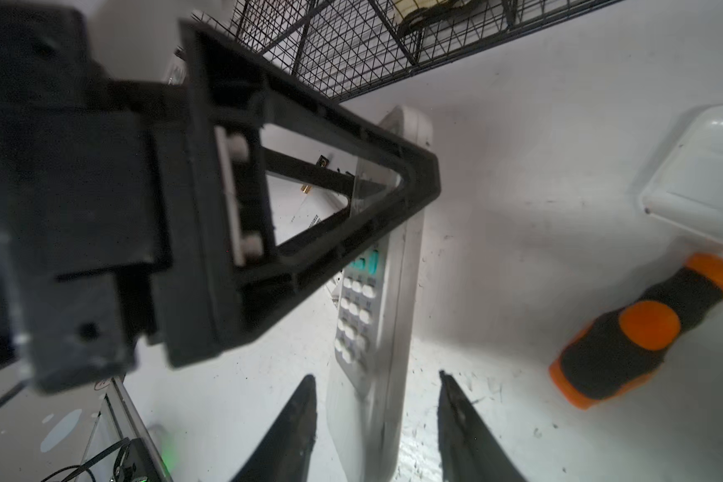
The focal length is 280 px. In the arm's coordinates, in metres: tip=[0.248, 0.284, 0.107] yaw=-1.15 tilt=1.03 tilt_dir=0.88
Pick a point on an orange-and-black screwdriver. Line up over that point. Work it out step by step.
Orange-and-black screwdriver: at (613, 356)
Spot straight below the gripper: (378, 387)
Gap right in the picture ≈ 0.069 m
Gap up in the picture ≈ 0.009 m
Picture right, in the arm's axes = (cos(yaw), sin(yaw)) = (cos(-1.15), sin(-1.15)) = (0.408, -0.913)
Picture up, in the arm's axes = (-sin(yaw), cos(yaw)) = (0.913, 0.408)
Move = gap right × picture right + gap up × picture up = 0.069 × (0.408, -0.913) + 0.009 × (0.913, 0.408) = (0.036, -0.059) m
New position = tip + move = (0.248, 0.284) + (0.036, -0.059) = (0.284, 0.225) m
Distance to move = √(0.036² + (-0.059)²) = 0.069 m
Lined up already (within 0.02 m)? 0.069 ≥ 0.02, so no
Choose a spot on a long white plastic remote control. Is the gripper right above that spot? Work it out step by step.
Long white plastic remote control: at (380, 278)
Spot straight below the gripper: (378, 387)
Gap right in the picture ≈ 0.008 m
Gap up in the picture ≈ 0.033 m
Picture right, in the arm's axes = (cos(yaw), sin(yaw)) = (cos(-1.15), sin(-1.15)) = (0.408, -0.913)
Picture up, in the arm's axes = (-sin(yaw), cos(yaw)) = (0.913, 0.408)
Move = gap right × picture right + gap up × picture up = 0.008 × (0.408, -0.913) + 0.033 × (0.913, 0.408) = (0.033, 0.006) m
New position = tip + move = (0.248, 0.284) + (0.033, 0.006) = (0.281, 0.290) m
Distance to move = √(0.033² + 0.006²) = 0.034 m
Lined up (within 0.02 m)? 0.034 ≥ 0.02, so no
